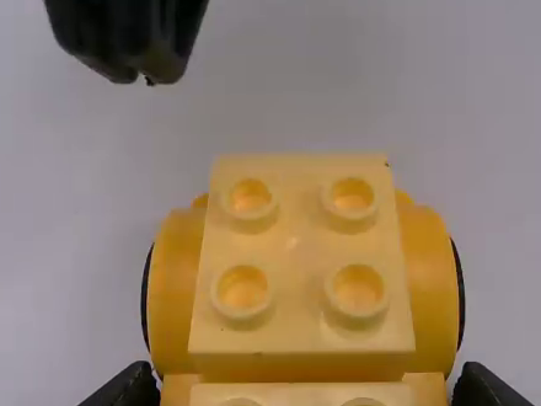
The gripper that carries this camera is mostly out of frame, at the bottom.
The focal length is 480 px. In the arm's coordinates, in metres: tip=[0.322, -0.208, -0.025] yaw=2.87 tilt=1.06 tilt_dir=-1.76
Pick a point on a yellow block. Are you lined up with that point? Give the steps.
Yellow block: pixel (301, 299)
Going straight down, the gripper lands at: (301, 391)
Gap right in the image ≈ 0.005 m
Gap up in the image ≈ 0.005 m
Image right, in the arm's axes = (cos(yaw), sin(yaw)) = (cos(2.87), sin(2.87)) = (-0.963, 0.268)
Image up, in the arm's axes = (-sin(yaw), cos(yaw)) = (-0.268, -0.963)
Move = gap right × image right + gap up × image up = 0.005 × (-0.963, 0.268) + 0.005 × (-0.268, -0.963) = (-0.006, -0.003) m
Goal = tip + move = (0.322, -0.208) + (-0.006, -0.003) = (0.316, -0.211) m
Distance to move = √((-0.006)² + (-0.003)²) = 0.007 m
Lined up (within 0.02 m)? 0.007 < 0.02, so yes
